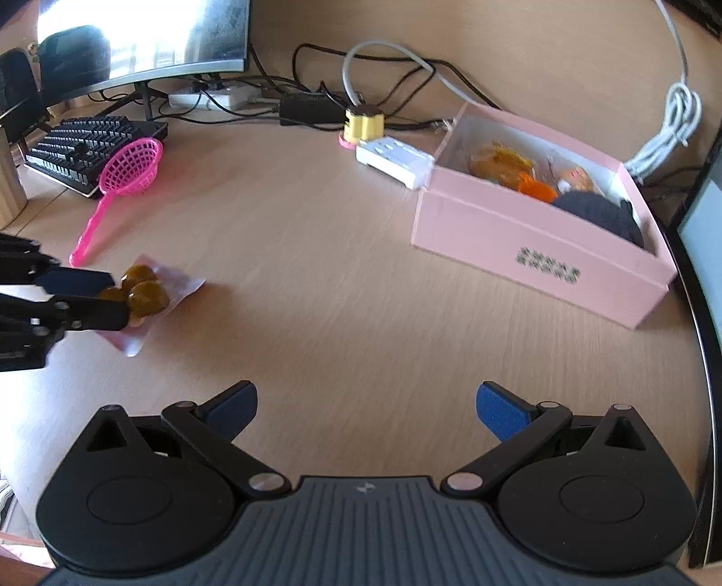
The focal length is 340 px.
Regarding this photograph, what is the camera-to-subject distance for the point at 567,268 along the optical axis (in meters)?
0.205

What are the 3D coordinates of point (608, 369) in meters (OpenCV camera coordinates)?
(0.170, 0.044, 0.190)

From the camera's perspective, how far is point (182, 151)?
34.6 centimetres

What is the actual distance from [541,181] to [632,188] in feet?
0.348

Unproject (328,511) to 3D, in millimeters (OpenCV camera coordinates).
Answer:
(-7, 35, 50)

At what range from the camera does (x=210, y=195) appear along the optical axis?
28.3 cm

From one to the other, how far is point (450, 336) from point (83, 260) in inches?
12.52

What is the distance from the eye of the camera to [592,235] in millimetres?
180

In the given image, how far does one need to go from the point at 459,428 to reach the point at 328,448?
0.069 metres

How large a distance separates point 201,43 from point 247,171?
8.24 inches

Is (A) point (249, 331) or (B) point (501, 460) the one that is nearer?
(B) point (501, 460)

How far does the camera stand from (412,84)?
0.377 m

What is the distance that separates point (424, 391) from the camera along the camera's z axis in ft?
0.582

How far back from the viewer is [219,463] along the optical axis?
0.199 feet

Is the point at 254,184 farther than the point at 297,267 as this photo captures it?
Yes

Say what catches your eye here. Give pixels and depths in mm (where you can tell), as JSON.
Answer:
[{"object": "keyboard", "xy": [85, 140]}, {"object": "white power strip", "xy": [392, 158], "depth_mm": 305}, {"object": "open pink box", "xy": [541, 225], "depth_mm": 192}]

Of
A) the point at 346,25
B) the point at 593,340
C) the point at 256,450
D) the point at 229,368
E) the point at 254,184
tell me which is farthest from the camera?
the point at 346,25

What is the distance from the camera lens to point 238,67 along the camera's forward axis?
0.296 m
